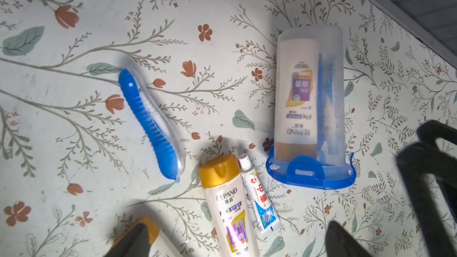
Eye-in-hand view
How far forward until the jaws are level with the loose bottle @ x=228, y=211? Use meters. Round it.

About 0.09 meters.

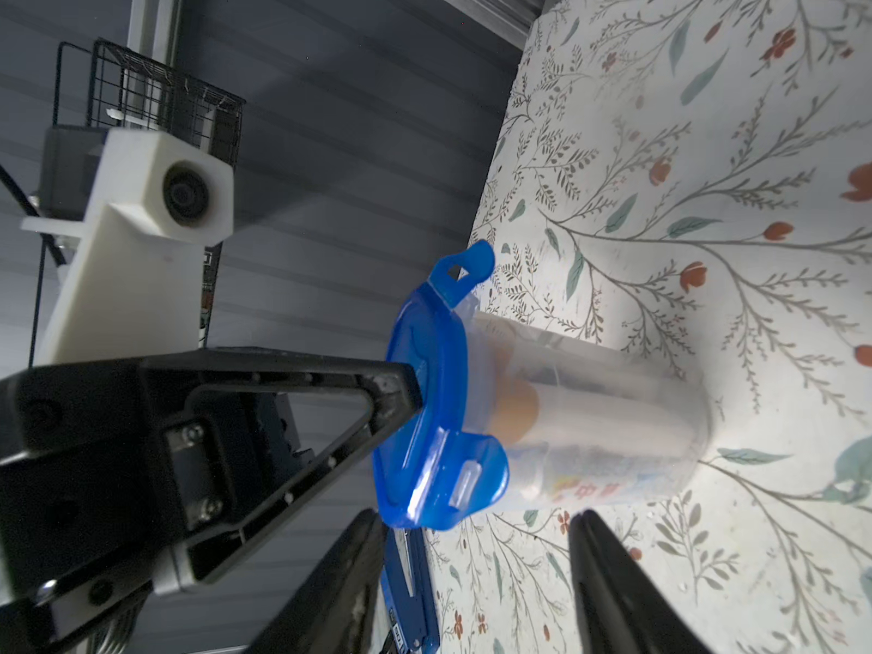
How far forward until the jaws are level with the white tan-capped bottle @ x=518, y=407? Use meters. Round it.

About 0.04 meters.

